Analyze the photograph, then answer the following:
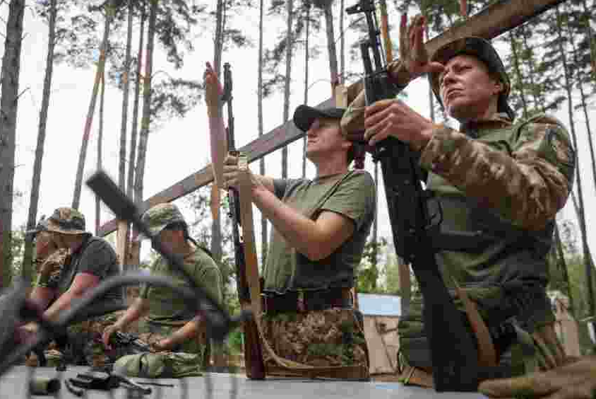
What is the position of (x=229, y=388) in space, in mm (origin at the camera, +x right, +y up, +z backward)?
(-224, -621, -1724)

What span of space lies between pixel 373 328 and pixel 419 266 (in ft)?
31.8

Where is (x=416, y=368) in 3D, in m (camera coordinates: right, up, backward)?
(0.40, -0.57, -1.77)

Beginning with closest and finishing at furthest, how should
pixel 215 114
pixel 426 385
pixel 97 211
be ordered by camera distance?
pixel 426 385, pixel 215 114, pixel 97 211

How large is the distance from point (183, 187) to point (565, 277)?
774 centimetres

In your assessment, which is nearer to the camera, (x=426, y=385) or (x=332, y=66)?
(x=426, y=385)

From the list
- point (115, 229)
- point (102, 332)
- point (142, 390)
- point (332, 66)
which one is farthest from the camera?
point (332, 66)

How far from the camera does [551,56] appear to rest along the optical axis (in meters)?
14.1

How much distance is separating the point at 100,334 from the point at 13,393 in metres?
2.52

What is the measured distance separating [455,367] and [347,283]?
921mm

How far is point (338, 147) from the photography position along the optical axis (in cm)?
266

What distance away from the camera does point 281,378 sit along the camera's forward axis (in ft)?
7.63

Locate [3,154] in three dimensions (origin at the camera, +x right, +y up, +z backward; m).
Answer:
(-3.57, 0.54, -6.36)

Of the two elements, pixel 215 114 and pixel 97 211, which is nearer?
pixel 215 114

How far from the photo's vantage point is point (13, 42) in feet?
21.2

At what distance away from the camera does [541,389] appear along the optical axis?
0.95 meters

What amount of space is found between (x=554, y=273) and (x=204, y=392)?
40.4 ft

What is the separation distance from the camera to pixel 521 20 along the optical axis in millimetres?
2651

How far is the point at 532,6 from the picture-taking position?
2.57 m

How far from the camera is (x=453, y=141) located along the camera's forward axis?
150cm

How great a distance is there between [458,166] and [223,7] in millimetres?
14236

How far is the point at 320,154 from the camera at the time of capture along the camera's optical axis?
2.66 metres
